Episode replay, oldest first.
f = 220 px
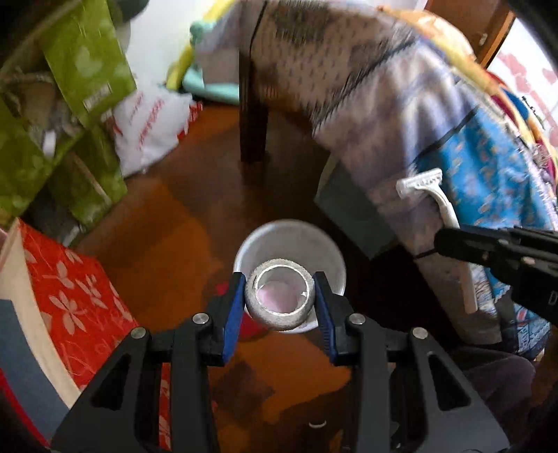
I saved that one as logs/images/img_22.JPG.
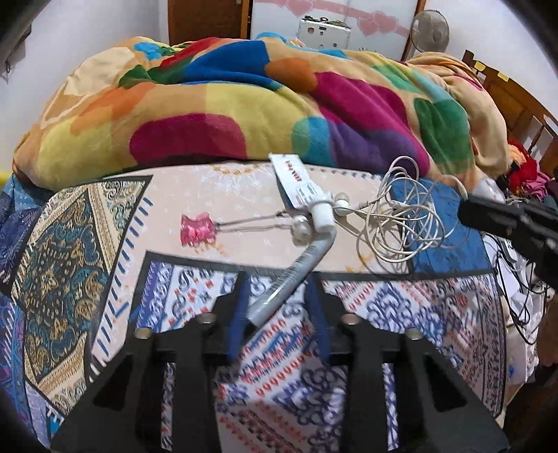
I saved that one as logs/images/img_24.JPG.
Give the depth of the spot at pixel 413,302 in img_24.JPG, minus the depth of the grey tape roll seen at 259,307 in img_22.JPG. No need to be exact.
1 inch

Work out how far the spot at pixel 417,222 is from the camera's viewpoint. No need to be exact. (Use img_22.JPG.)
9 inches

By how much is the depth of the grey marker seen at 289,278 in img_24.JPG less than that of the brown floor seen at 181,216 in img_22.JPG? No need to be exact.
17 inches

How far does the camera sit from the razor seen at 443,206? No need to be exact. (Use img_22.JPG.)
4 inches

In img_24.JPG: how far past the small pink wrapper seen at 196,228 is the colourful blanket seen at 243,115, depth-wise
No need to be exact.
3 inches

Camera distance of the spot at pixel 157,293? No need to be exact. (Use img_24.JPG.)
4 inches

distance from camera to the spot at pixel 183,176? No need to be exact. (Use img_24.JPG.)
7 inches

